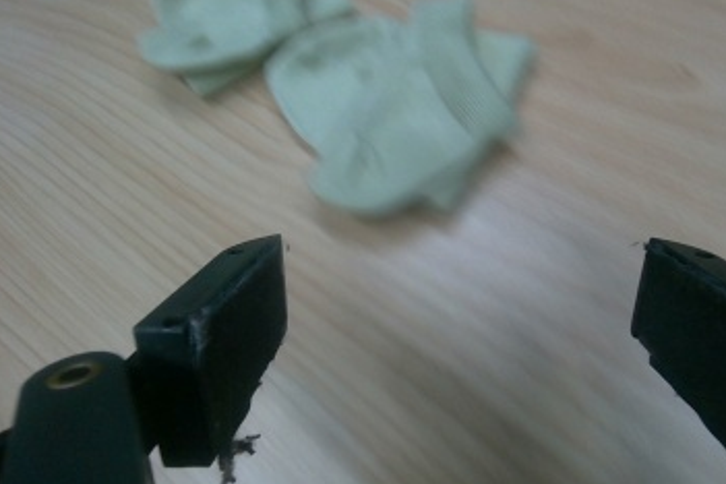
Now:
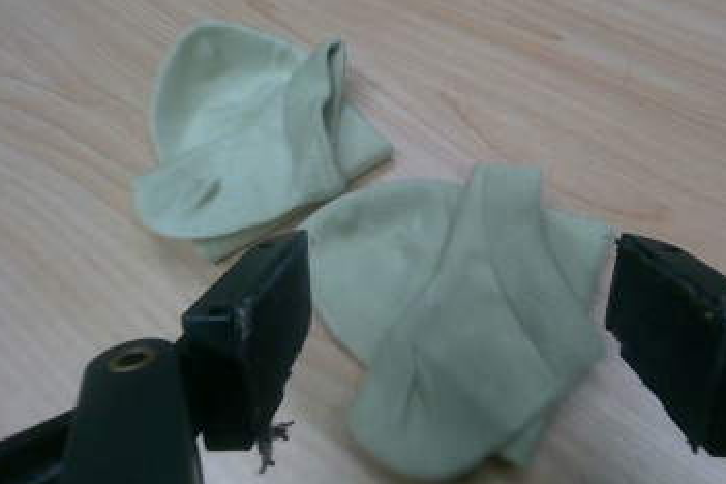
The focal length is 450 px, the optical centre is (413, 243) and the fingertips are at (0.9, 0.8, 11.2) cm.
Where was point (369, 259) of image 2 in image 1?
[330, 85]
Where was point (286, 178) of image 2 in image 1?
[259, 22]
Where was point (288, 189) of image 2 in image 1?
[261, 29]
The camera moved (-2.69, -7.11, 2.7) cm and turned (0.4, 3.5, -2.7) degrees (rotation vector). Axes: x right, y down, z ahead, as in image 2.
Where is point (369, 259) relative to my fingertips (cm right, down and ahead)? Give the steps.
In image 1: (330, 85)
Lens distortion: small
With the camera's turn undone = (330, 85) rotated by (-0.4, -3.5, 2.7) degrees = (309, 82)
Shift in y = 82 - 259 = -177 px
Pixels from centre = 82 - 243 = -161 px
Depth = (focal length * move down - pixels from centre * move ahead) / shift = (450 * (-7.11) - (-161) * 2.7) / (-177) = (-3199.5 - (-434.7)) / (-177) = -2764.8 / (-177) = 15.6 cm
Right of the camera = (x - centre x) * depth / focal length = (369 - 413) * 15.6 / 450 = -1.5 cm
Down from the camera = (y - centre y) * depth / focal length = (259 - 243) * 15.6 / 450 = 0.6 cm
Offset = (right, down, depth) - fingertips = (-1.5, 0.6, 15.6) - (0.9, 0.8, 11.2) = (-2.4, -0.2, 4.4) cm
If I closed now, would that point be between the fingertips? no
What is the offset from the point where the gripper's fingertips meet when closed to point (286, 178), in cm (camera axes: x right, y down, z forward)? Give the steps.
In image 1: (259, 22)
Lens distortion: small
With the camera's turn undone = (259, 22) rotated by (-0.4, -3.5, 2.7) degrees = (239, 13)
Shift in y = 13 - 178 = -165 px
Pixels from centre = 13 - 243 = -230 px
Depth = (focal length * move down - pixels from centre * move ahead) / shift = (450 * (-7.11) - (-230) * 2.7) / (-165) = (-3199.5 - (-621)) / (-165) = -2578.5 / (-165) = 15.6 cm
Right of the camera = (x - centre x) * depth / focal length = (286 - 413) * 15.6 / 450 = -4.4 cm
Down from the camera = (y - centre y) * depth / focal length = (178 - 243) * 15.6 / 450 = -2.3 cm
Offset = (right, down, depth) - fingertips = (-4.4, -2.3, 15.6) - (0.9, 0.8, 11.2) = (-5.3, -3.1, 4.4) cm
If I closed now, would that point be between the fingertips? no
